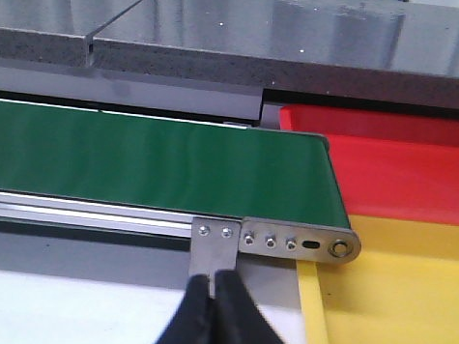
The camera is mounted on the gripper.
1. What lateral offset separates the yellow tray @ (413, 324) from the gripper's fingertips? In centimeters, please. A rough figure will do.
14 centimetres right
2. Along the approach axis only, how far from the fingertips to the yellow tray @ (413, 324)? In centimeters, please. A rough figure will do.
Roughly 19 centimetres
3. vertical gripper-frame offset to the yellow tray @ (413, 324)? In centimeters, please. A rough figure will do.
14 centimetres down
